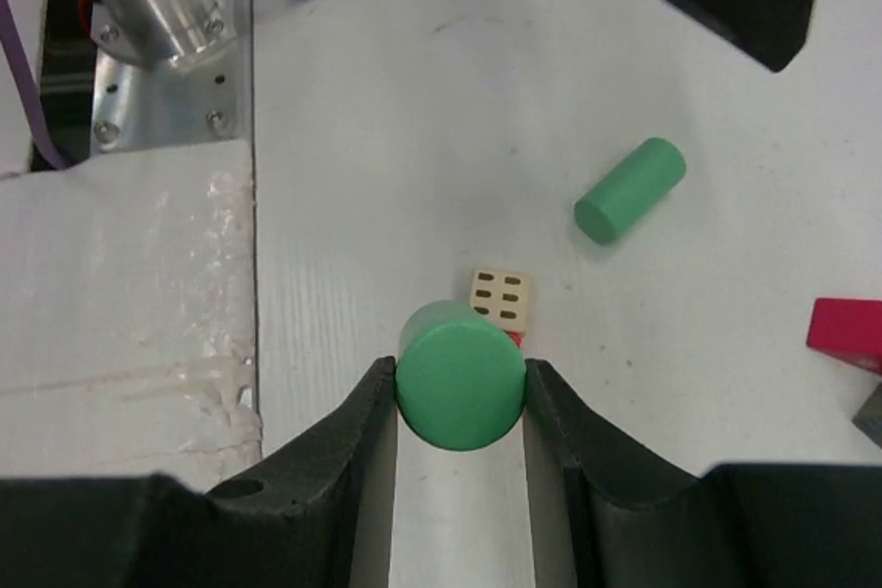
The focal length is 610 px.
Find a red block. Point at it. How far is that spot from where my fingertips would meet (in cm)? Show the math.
Where the fingertips would meet: at (466, 358), depth ≈ 14.9 cm
Red block: at (873, 336), depth ≈ 29.6 cm
Forward = object depth - fingertip depth = 29.6 - 14.9 = 14.7 cm
Right of the fingertips ≈ 19.8 cm
Down from the fingertips ≈ 0.7 cm
Distance = √(forward² + right² + down²) = √(14.7² + 19.8² + 0.7²) = 24.7 cm
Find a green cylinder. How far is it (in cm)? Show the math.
Pixel: (653, 167)
Opposite edges: (585, 231), (675, 148)
Size in pixels = √((675 - 585)² + (231 - 148)²) = 122 px
Real size ≈ 6.4 cm
Depth = focal length × real size / size in pixels = 610 × 6.4 / 122 = 32.0 cm
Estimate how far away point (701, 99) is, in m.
0.36
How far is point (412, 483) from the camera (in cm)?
28.6
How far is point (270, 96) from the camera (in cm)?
35.3
